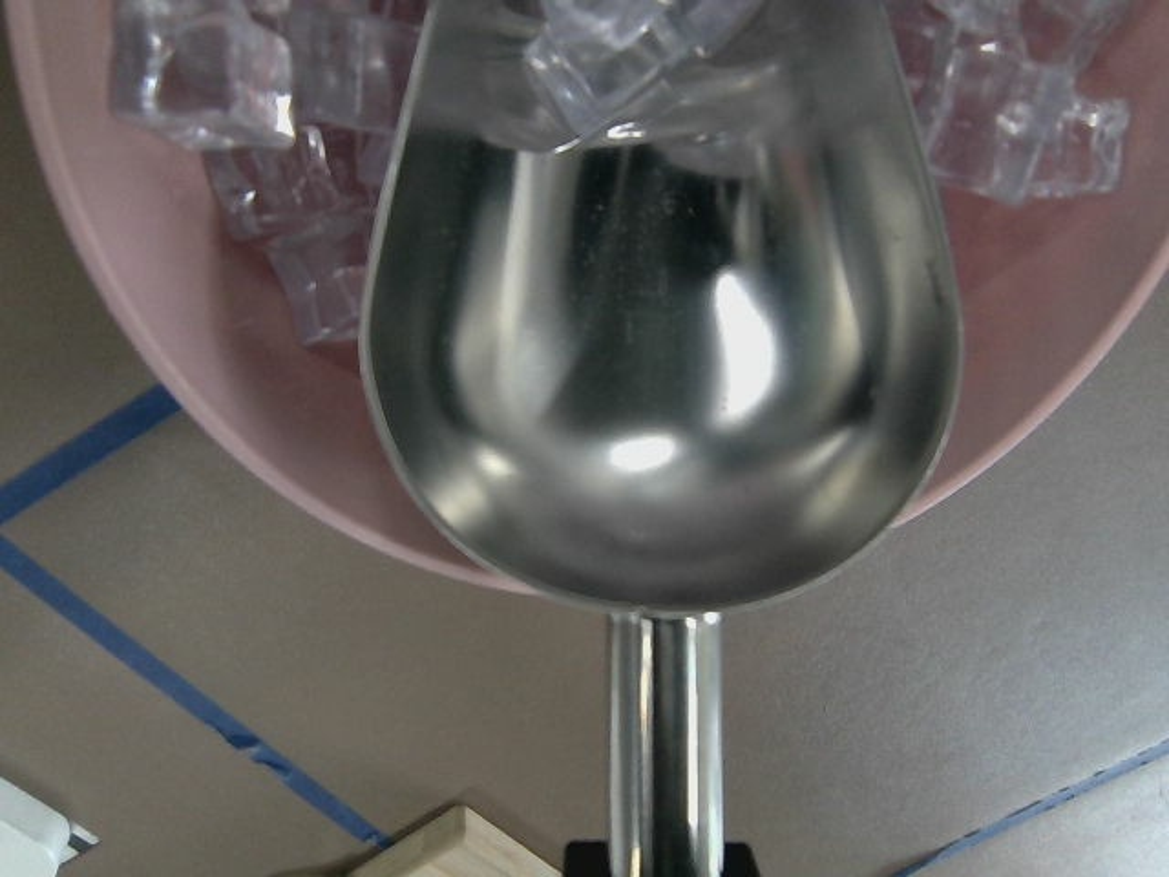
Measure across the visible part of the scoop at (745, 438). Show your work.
True size ≈ 8.8 cm
Endpoints: (384, 438), (941, 438)
Apparent size = 941 − 384 = 557 px
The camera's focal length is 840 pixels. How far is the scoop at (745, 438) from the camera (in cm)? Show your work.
Depth = focal length × true size ÷ apparent size = 840 × 8.8 ÷ 557 = 13.3 cm
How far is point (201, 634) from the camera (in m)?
0.293
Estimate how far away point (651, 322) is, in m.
0.147
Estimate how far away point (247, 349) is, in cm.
16.2
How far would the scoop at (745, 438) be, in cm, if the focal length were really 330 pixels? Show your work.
Depth = focal length × true size ÷ apparent size = 330 × 8.8 ÷ 557 = 5.2 cm
